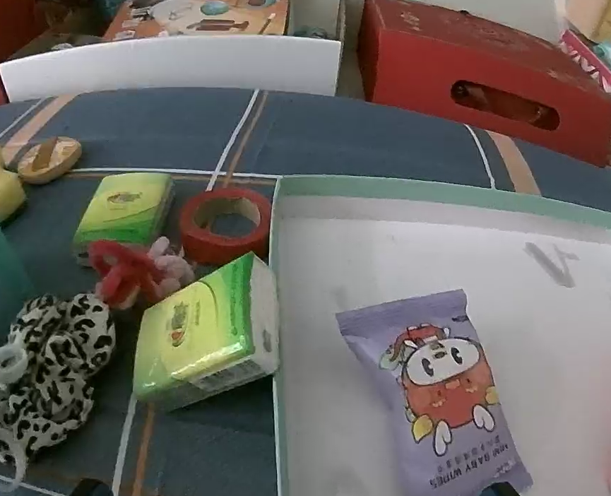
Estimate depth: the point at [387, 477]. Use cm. about 16.2 centimeters
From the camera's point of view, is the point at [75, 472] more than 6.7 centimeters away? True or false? true
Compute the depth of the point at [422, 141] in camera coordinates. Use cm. about 35.7 centimeters
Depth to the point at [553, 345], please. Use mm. about 217 millimeters
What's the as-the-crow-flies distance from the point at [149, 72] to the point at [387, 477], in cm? about 44.8 centimeters
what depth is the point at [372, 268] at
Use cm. about 24.1 centimeters
